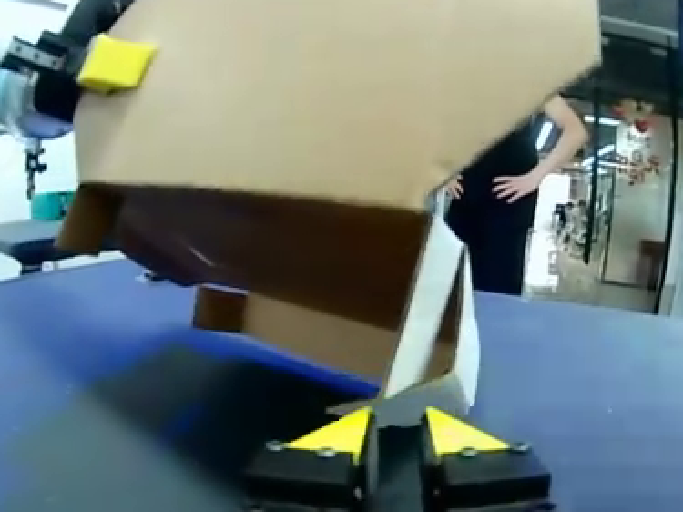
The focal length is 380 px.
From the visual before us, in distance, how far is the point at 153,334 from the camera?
0.347 meters

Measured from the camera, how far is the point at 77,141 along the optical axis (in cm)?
17.6

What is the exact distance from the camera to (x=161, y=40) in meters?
0.147

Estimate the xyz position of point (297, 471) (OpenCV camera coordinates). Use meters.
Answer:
(-0.012, 0.050, 0.080)

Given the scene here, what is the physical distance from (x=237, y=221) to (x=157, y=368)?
19.3 centimetres

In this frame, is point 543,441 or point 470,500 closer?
point 470,500

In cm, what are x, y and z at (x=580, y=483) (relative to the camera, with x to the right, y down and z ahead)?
(12.4, 12.5, 14.9)

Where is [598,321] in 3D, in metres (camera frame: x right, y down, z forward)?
(0.349, 0.091, 0.432)

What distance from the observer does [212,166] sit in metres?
0.116

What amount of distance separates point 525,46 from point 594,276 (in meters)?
3.673

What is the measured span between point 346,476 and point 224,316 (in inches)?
10.26

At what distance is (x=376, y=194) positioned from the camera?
0.087 meters

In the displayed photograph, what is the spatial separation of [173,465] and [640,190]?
3.573m

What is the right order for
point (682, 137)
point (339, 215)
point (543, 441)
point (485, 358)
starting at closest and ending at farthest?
point (339, 215), point (543, 441), point (485, 358), point (682, 137)

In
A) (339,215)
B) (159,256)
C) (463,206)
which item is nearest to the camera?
(339,215)

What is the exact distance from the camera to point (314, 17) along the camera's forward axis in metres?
0.102

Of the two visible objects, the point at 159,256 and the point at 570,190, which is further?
the point at 570,190

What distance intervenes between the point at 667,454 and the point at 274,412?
0.864 ft

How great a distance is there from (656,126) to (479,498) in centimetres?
362.0

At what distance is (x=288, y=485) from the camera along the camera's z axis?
2.99 inches

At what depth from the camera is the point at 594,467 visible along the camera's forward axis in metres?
0.159

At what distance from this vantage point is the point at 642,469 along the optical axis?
14.6cm

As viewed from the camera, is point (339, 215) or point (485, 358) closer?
point (339, 215)
